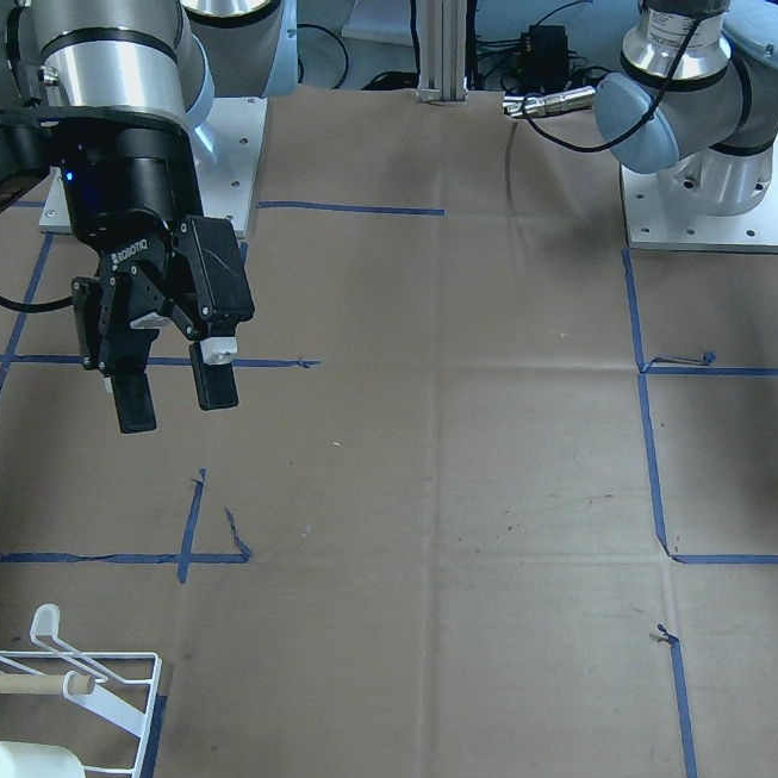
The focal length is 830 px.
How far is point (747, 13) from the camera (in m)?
0.940
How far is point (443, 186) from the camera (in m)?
1.112
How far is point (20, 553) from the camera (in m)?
0.834
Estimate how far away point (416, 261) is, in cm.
104.8
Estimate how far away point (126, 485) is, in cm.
87.6
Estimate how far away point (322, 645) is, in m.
0.802
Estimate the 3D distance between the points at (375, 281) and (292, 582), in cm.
39.5
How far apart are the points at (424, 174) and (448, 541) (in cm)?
53.1
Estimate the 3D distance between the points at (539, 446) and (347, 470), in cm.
21.2
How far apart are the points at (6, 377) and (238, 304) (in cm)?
63.0
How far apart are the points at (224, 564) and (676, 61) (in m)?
0.690
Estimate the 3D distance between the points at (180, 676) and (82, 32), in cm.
55.7
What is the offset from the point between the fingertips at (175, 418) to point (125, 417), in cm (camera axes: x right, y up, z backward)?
-4.0, 0.1, -2.1
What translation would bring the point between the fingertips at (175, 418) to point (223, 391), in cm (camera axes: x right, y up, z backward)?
4.1, 1.5, 3.5
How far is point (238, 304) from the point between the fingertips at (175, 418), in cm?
8.9
